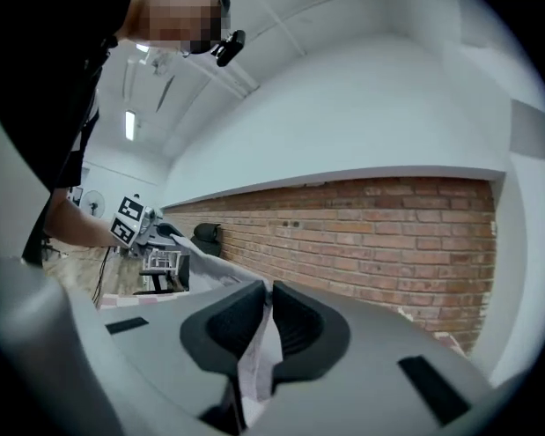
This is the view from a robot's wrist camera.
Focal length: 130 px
Between the spot at pixel (180, 186) and the spot at pixel (348, 243), the object deeper in the scene is the spot at pixel (180, 186).
Measured from the camera, the closer of the spot at pixel (336, 156) and the spot at pixel (234, 209) is the spot at pixel (336, 156).
From the look of it, the spot at pixel (208, 237) is 107.2 centimeters from the camera.
Along the camera's viewing axis, the spot at pixel (329, 144) is 57.0 centimeters out.
The spot at pixel (345, 239) sits 57.7 centimeters from the camera.
The spot at pixel (336, 156) and the spot at pixel (345, 239) sit about 38.5 centimeters from each other.
In the real scene, the spot at pixel (180, 186) and the spot at pixel (234, 209) are separated by 160.5 centimeters, point to point.
As the crow flies, the spot at pixel (348, 243) to the spot at pixel (329, 144) is 48.4 centimeters.
